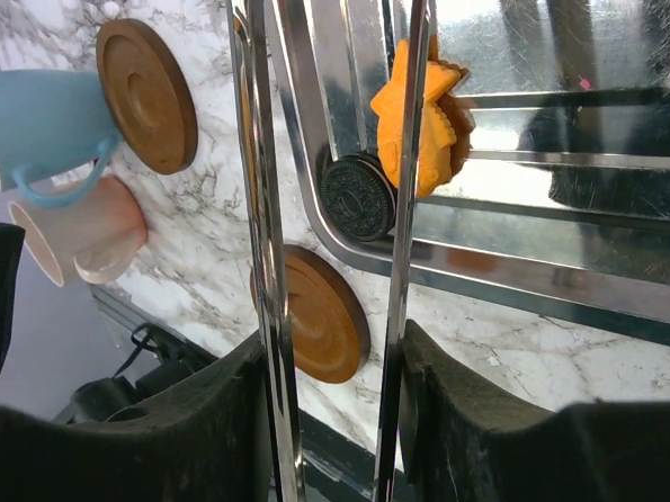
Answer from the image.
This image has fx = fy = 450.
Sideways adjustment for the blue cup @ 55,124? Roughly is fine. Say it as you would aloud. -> Twenty-two centimetres to the left.
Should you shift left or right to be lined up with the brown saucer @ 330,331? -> Left.
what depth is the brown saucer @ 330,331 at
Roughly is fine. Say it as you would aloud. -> Thirty-one centimetres.
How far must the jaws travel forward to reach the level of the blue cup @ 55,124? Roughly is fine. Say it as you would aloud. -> Twenty-two centimetres.
